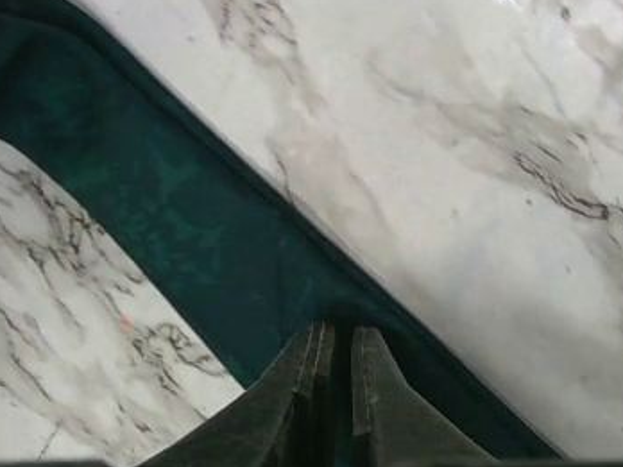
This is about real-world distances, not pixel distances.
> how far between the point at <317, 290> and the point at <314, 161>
About 28 millimetres, straight-line.
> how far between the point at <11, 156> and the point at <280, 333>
About 89 millimetres, straight-line.
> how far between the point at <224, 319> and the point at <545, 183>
About 80 millimetres, straight-line.
